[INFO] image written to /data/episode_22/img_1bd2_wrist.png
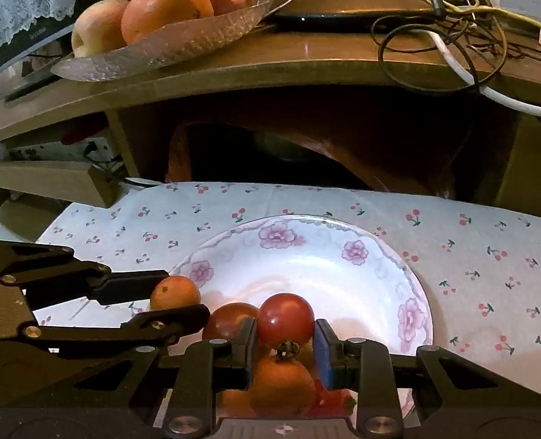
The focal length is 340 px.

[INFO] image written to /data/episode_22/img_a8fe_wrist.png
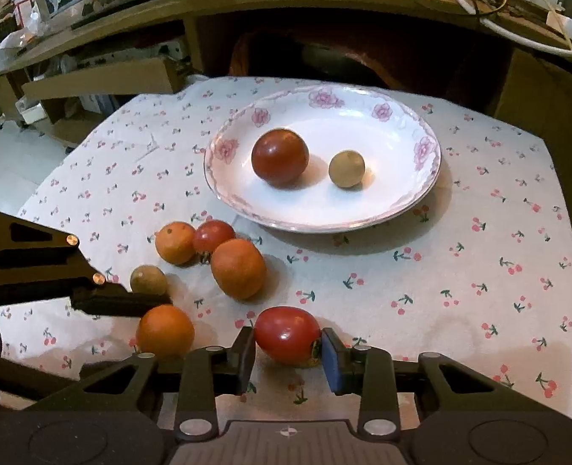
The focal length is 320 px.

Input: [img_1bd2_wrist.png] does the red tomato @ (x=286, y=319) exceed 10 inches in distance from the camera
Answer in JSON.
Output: {"estimate": false}
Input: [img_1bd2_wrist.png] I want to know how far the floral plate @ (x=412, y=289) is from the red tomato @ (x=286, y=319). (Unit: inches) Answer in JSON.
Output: {"estimate_in": 3.8}
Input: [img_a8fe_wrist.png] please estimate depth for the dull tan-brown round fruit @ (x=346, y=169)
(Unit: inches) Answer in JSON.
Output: {"estimate_in": 8.6}
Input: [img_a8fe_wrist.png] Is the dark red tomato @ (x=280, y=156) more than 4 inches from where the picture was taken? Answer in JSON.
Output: {"estimate": true}
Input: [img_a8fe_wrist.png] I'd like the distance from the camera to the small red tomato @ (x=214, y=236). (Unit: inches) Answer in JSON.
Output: {"estimate_in": 7.8}
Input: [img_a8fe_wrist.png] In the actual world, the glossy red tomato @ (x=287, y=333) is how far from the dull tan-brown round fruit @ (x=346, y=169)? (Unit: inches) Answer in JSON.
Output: {"estimate_in": 5.1}
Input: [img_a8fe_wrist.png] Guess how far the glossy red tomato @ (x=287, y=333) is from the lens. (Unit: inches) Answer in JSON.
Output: {"estimate_in": 5.3}
